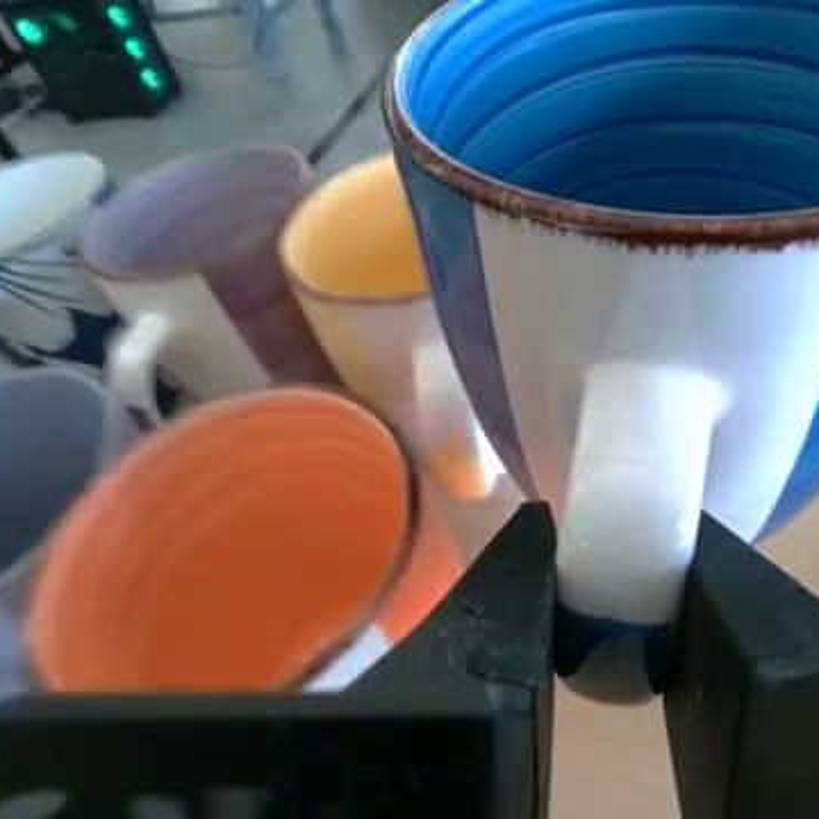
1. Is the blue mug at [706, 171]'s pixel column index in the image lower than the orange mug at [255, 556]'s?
no
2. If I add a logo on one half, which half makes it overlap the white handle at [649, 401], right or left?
right
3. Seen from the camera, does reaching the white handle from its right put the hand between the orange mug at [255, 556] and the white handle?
no
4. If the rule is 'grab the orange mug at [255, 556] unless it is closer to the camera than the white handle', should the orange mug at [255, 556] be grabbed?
yes
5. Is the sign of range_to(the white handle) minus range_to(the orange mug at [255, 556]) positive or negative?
negative
